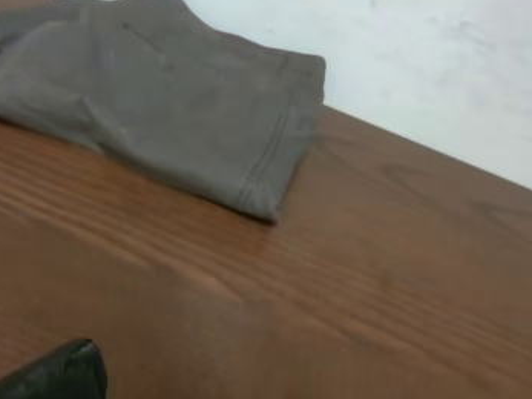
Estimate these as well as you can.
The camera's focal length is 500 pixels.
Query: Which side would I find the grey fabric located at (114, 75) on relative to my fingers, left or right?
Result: left
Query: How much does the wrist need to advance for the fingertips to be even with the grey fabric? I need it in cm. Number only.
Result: 34.1
